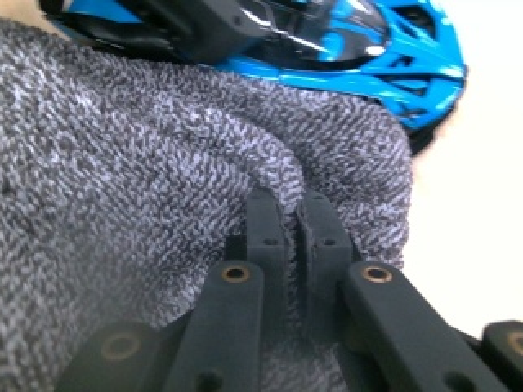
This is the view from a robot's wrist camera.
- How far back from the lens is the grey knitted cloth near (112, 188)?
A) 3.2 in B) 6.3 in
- A)
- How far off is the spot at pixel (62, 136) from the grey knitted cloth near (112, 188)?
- 0.7 in.
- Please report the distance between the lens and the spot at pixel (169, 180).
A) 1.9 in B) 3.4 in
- B)
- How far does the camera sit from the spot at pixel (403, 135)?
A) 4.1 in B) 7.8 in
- A)
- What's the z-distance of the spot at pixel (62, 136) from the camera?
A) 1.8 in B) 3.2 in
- B)
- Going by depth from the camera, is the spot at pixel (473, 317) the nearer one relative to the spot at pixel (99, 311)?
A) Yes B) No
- B)
